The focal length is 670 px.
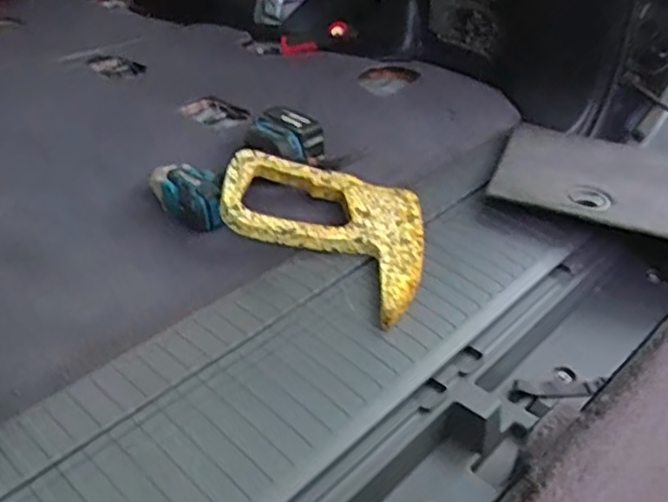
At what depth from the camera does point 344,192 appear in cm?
90.0

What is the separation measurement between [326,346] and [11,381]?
31.4cm

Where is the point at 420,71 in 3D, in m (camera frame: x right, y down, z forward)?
(0.164, -0.340, 1.280)

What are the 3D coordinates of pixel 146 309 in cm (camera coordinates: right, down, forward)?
(-21.1, 6.6, 75.7)

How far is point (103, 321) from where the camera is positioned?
2.433 feet

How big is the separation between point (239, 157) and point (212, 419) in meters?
0.378

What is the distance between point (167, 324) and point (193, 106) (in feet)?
1.918

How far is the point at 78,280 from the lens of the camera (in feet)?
2.611

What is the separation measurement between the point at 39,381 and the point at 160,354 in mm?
118

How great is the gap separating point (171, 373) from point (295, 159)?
0.379 m

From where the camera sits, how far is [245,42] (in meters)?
1.403

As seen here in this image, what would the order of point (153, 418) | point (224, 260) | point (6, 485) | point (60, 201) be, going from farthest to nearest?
point (60, 201) → point (224, 260) → point (153, 418) → point (6, 485)

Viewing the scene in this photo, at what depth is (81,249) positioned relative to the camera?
0.839 metres

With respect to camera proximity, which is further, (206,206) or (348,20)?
(348,20)

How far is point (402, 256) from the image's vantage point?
0.806 m

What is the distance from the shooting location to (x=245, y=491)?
0.587 metres

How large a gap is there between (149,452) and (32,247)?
37.3 centimetres

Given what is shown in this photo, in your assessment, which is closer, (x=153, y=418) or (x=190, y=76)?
(x=153, y=418)

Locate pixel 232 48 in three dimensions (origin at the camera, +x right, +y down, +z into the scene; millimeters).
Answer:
(-210, -417, 1388)

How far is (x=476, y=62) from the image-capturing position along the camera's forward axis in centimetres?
130.8

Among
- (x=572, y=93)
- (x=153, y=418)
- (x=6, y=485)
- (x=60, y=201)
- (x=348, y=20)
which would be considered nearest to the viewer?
(x=6, y=485)

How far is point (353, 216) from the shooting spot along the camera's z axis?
2.822 ft
